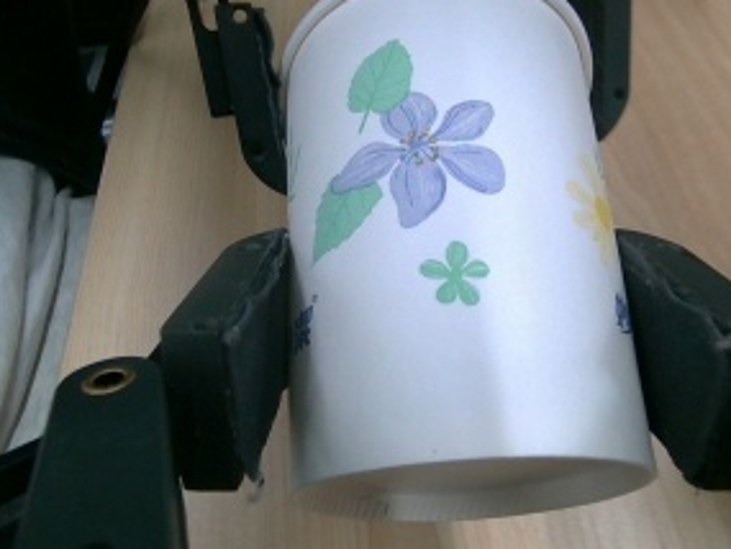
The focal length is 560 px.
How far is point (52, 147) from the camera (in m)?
0.304
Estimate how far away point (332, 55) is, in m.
0.094
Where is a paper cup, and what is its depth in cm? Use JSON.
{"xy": [468, 401], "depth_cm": 6.7}
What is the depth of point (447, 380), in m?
0.068
